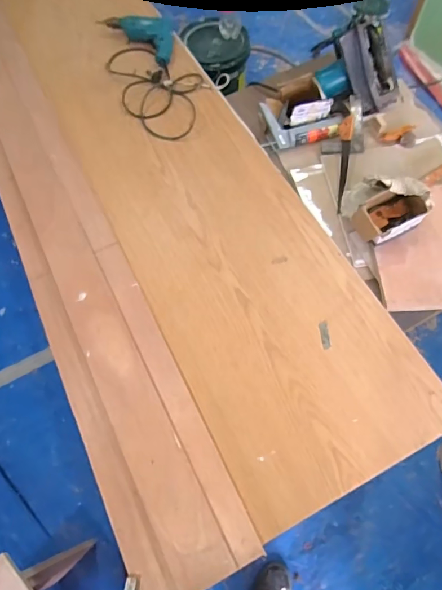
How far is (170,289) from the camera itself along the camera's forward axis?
985 millimetres

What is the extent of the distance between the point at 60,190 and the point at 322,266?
0.71 meters

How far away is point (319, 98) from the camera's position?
1.28 metres

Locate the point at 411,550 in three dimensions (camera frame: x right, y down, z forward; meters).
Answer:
(0.579, 0.778, 1.294)

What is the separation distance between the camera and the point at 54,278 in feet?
3.16

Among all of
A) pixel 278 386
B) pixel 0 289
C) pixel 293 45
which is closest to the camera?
pixel 278 386

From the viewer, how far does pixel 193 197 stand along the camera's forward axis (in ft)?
3.62

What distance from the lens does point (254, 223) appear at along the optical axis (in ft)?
3.46

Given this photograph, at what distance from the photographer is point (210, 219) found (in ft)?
3.52

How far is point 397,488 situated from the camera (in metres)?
1.36

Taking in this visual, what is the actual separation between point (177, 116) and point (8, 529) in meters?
1.35

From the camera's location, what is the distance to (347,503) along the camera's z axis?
129.8 centimetres

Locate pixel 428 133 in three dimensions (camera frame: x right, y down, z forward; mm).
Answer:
(626, -486, 1281)

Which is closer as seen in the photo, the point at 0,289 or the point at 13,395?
the point at 13,395

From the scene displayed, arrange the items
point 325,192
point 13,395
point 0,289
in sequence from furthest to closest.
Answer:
1. point 0,289
2. point 13,395
3. point 325,192

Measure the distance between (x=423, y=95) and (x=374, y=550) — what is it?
1.90 m

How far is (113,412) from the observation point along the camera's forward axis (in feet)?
2.71

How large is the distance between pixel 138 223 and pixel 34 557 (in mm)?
1061

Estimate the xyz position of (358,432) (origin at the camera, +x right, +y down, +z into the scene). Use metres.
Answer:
(0.268, 0.270, 0.831)

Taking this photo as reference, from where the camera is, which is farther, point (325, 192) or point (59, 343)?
point (325, 192)

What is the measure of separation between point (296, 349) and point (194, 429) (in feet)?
0.88

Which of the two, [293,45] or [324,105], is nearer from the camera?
[324,105]

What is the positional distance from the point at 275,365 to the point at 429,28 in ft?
6.84
